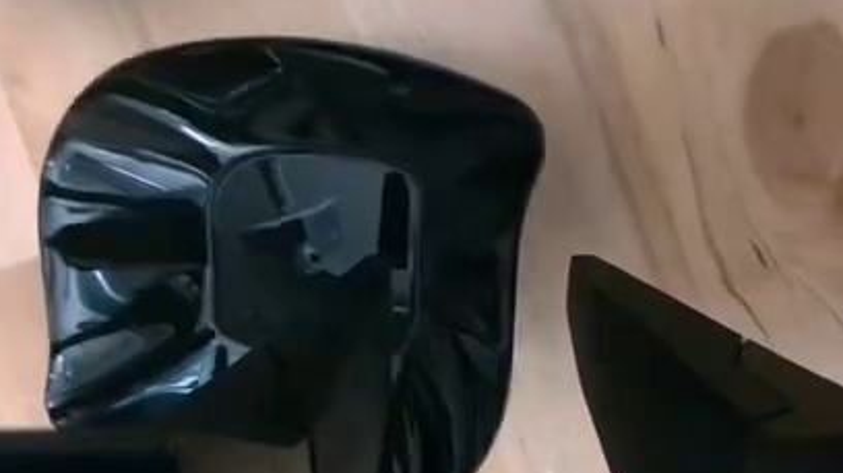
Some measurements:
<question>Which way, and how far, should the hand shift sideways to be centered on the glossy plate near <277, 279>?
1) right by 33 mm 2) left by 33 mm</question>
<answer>2)</answer>
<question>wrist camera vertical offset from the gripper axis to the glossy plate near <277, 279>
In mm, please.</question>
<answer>up by 3 mm</answer>
